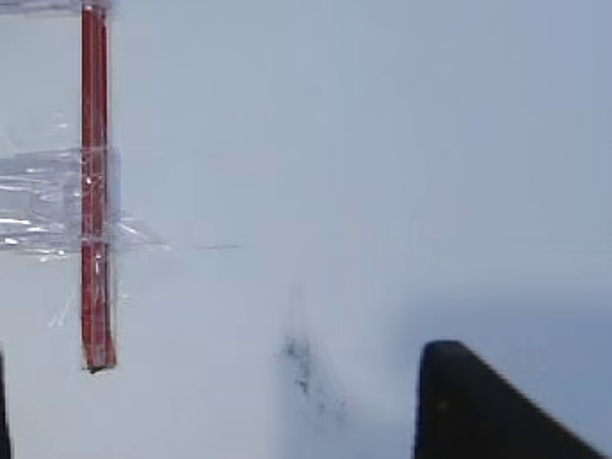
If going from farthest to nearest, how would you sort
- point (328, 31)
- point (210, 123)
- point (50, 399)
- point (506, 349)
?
1. point (328, 31)
2. point (210, 123)
3. point (506, 349)
4. point (50, 399)

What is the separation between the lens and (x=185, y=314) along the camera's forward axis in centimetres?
31.2

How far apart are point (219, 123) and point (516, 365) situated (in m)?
0.141

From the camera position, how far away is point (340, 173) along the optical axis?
0.340 m

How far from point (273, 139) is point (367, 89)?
0.150ft

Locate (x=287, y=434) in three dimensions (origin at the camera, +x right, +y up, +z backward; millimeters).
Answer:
(-7, -69, -300)

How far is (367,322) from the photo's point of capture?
0.318 metres

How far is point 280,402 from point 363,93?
130mm

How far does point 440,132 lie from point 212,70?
0.313 feet

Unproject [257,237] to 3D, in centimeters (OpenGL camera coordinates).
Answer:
(-1.8, -0.3, -32.6)

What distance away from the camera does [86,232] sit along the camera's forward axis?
1.048 ft

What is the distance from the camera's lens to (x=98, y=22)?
0.357 meters

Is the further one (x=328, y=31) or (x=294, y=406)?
(x=328, y=31)

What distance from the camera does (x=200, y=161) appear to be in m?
0.336

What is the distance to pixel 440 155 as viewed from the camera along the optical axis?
34.8 centimetres

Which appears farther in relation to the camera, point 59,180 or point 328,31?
point 328,31

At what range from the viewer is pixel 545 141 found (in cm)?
35.5

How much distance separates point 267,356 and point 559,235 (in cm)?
12.0

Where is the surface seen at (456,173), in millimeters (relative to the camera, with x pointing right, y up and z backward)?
(58, 22, -345)

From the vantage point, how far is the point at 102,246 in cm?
31.8

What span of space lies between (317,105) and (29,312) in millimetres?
139

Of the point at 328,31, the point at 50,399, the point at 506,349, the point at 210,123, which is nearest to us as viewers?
the point at 50,399

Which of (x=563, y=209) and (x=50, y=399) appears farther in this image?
(x=563, y=209)
